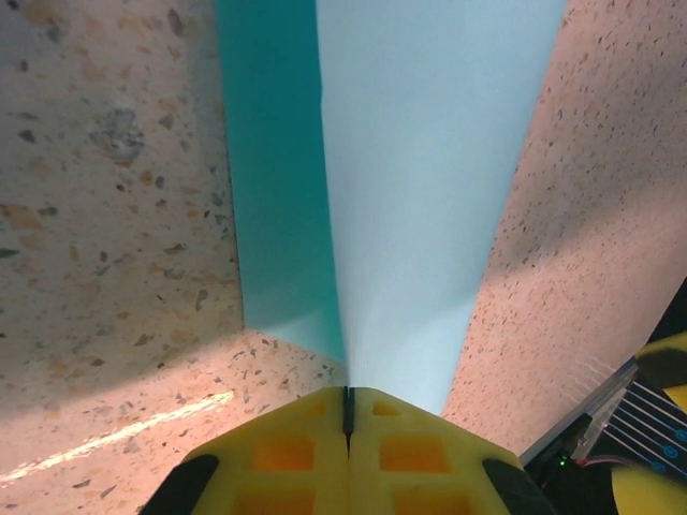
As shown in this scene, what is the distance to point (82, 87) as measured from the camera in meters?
0.060

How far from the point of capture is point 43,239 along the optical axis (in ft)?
0.216

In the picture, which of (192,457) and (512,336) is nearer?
(192,457)

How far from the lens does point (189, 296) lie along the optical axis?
8.7 cm

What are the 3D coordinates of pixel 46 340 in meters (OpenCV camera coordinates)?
(-0.052, 0.015, 0.073)

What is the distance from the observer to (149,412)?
94 mm

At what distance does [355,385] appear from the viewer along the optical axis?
13.9cm

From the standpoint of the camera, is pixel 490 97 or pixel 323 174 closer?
pixel 323 174

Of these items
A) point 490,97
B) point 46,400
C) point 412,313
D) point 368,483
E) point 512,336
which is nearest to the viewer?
point 368,483

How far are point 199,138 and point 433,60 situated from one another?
56 mm

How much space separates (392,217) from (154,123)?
0.203 feet

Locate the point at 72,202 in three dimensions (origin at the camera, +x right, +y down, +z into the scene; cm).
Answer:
(-4.3, -0.9, 6.6)

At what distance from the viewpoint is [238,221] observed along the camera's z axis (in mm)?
85

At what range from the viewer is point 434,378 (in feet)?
0.580

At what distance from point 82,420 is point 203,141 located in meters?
0.062

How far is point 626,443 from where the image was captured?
682mm

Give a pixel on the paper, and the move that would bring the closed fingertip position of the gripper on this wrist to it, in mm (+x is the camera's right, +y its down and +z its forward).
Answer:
[419, 161], offset (18, -59, 14)

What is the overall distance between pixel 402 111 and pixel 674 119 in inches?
8.71
